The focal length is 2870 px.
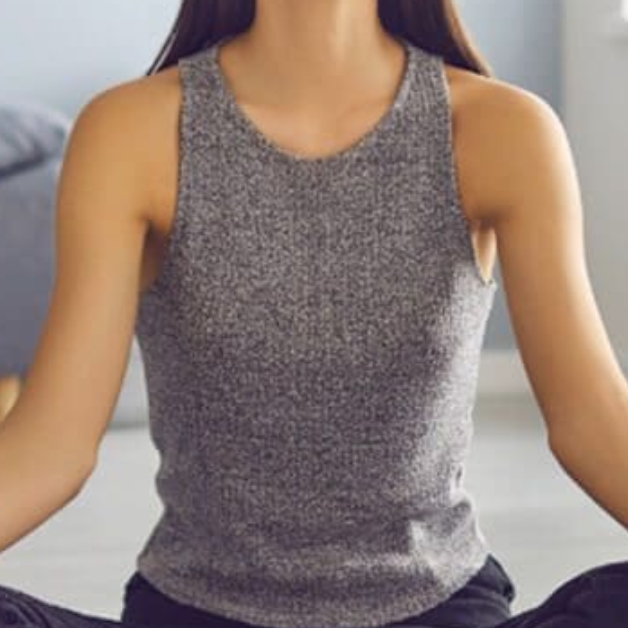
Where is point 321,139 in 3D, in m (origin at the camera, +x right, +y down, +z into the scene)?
(0.00, -0.12, 1.99)

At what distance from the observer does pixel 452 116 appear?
6.57ft

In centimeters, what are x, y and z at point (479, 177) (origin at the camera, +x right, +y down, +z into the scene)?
(11, -9, 197)

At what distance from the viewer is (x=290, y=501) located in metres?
1.94

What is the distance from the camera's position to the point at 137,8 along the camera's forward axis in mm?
5482

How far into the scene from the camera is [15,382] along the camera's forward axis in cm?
498

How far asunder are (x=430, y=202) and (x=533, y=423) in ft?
10.5

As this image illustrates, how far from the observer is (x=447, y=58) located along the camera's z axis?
2065 millimetres

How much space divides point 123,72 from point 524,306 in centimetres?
361

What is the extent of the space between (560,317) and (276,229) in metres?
0.20

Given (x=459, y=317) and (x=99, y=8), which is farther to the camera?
(x=99, y=8)

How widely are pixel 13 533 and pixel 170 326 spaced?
20cm

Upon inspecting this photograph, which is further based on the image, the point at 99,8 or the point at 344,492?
the point at 99,8

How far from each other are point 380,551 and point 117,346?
0.75ft

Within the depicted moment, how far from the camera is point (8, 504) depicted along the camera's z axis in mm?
1854

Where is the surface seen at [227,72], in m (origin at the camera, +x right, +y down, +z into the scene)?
(-0.06, -0.17, 2.03)

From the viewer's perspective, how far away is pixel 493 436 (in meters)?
4.95

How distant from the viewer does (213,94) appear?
2002 mm

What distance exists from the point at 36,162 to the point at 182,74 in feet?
9.21

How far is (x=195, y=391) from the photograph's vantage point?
197 centimetres

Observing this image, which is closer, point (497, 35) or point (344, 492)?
point (344, 492)
